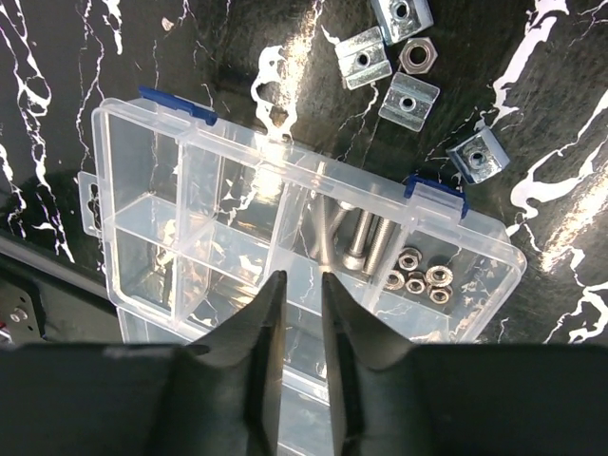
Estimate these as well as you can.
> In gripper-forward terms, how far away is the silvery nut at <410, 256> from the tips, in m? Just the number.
0.032
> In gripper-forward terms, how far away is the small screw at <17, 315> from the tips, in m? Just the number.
0.086
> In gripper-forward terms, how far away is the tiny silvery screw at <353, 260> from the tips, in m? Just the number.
0.033
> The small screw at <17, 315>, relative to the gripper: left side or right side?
left
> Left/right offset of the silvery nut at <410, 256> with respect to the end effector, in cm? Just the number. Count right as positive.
5.5
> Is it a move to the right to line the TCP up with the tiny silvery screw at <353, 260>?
yes
